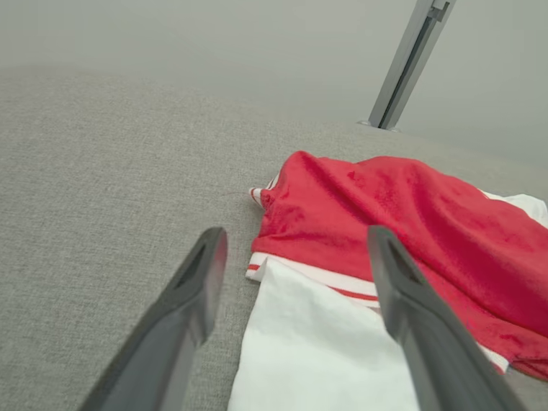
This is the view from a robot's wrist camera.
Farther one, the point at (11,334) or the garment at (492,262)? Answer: garment at (492,262)
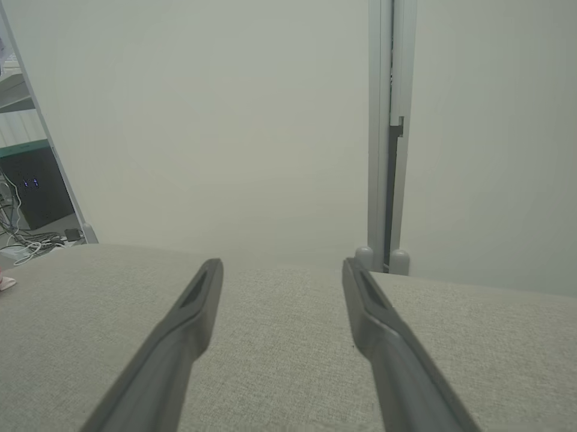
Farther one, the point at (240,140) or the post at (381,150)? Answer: point at (240,140)
